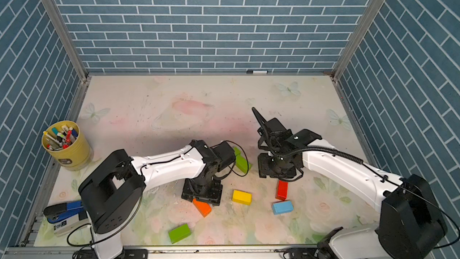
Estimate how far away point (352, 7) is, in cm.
101.7
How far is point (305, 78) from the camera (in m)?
1.27
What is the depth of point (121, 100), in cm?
114.8
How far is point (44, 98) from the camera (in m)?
0.98
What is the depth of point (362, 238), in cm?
54.4
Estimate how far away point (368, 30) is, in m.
1.05
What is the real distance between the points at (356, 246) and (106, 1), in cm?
105.2
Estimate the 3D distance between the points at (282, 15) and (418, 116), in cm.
56.1
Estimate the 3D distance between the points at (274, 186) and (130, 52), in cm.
80.5
